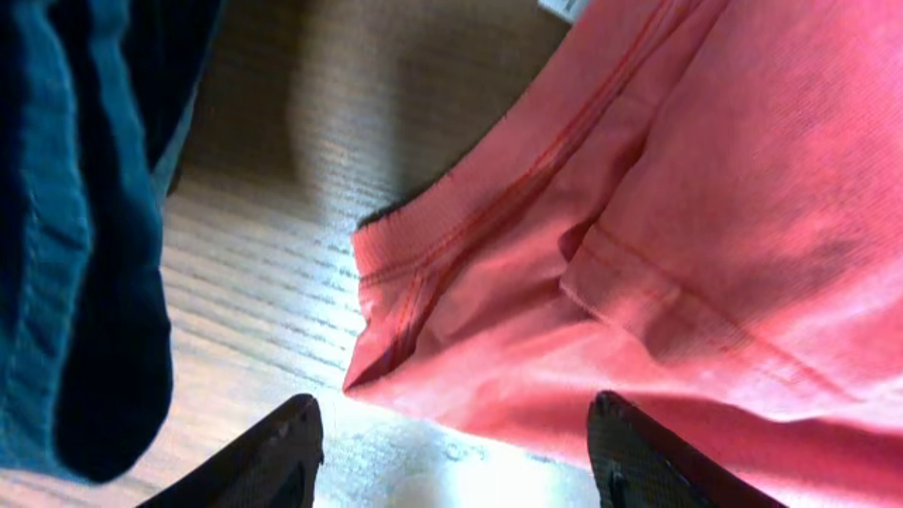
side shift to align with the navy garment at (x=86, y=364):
0.06 m left
